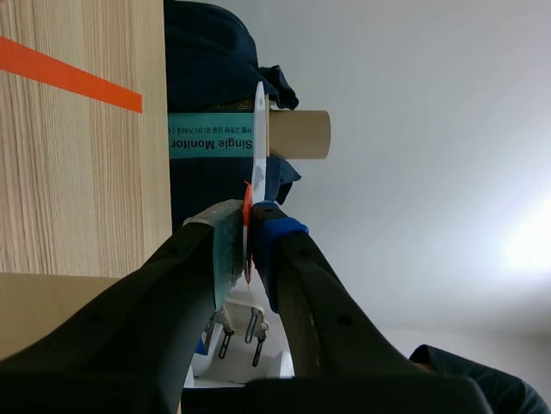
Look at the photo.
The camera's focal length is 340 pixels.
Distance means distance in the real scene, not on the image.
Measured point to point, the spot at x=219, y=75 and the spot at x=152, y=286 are 429 millimeters apart.
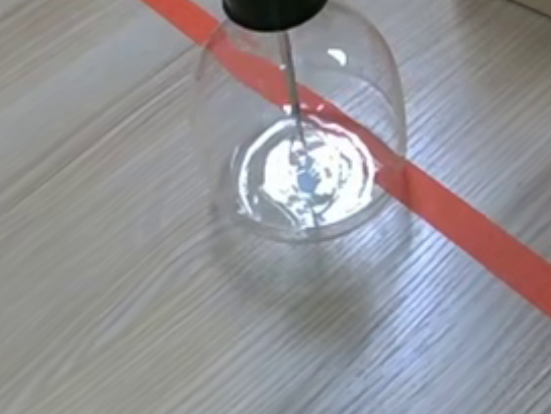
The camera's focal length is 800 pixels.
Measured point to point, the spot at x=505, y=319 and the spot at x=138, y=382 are 156 millimeters apart.
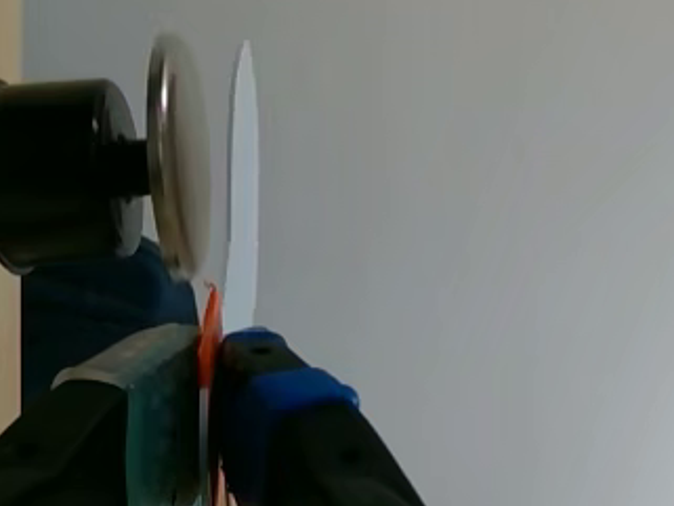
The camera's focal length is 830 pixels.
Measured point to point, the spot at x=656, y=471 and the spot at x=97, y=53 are 854 millimeters apart.
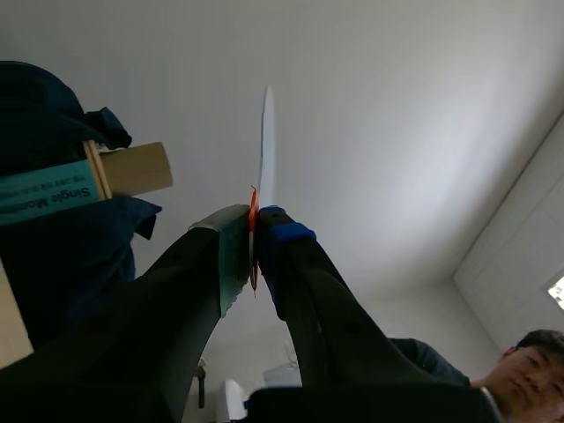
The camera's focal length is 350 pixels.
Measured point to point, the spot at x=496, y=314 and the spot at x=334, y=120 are 1740 millimeters apart.
